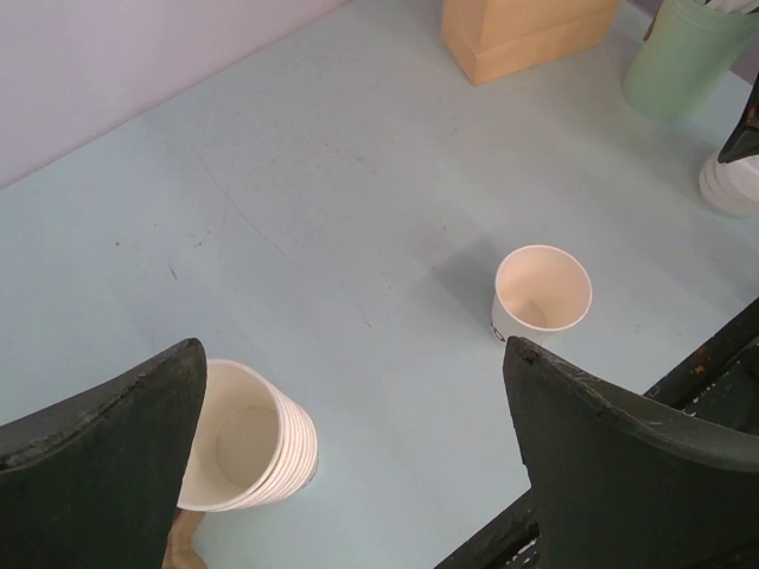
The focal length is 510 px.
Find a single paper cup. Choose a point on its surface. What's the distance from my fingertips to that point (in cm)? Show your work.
Where the fingertips would meet: at (354, 347), depth ≈ 14.9 cm
Single paper cup: at (541, 296), depth ≈ 54.7 cm
Ahead = object depth - fingertip depth = 54.7 - 14.9 = 39.8 cm
Right of the fingertips ≈ 19.7 cm
Down from the fingertips ≈ -0.7 cm
Straight-line distance = sqrt(ahead^2 + right^2 + down^2) = sqrt(39.8^2 + 19.7^2 + (-0.7)^2) = 44.4 cm
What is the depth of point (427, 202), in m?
0.648
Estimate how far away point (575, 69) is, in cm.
72.4
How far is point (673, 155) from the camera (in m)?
0.653
